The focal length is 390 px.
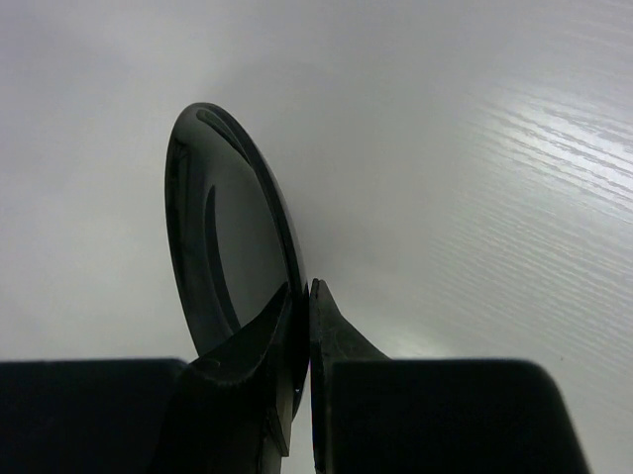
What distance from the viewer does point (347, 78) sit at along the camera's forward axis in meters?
0.21

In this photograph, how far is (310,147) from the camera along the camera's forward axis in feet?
0.71

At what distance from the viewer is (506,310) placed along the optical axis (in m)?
0.20

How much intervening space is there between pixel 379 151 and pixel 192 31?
13.4 centimetres

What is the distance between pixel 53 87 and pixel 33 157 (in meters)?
0.05

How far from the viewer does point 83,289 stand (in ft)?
0.87

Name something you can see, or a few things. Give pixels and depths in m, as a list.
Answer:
- plate (223,227): 0.203 m

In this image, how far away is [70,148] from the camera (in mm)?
261

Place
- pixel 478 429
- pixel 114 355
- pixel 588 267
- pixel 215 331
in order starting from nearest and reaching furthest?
1. pixel 478 429
2. pixel 588 267
3. pixel 215 331
4. pixel 114 355

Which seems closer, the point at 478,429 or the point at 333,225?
the point at 478,429

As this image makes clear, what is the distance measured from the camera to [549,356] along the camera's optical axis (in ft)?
0.63

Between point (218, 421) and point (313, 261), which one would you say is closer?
point (218, 421)

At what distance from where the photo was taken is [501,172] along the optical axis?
19.3 centimetres

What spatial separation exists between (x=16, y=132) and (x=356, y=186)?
0.24 meters

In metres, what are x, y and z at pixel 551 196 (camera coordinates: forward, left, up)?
(0.188, -0.114, 0.020)

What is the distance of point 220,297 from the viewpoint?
213 mm

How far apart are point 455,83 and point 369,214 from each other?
79 mm

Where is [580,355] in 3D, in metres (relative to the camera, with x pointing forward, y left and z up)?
(0.189, -0.129, -0.058)
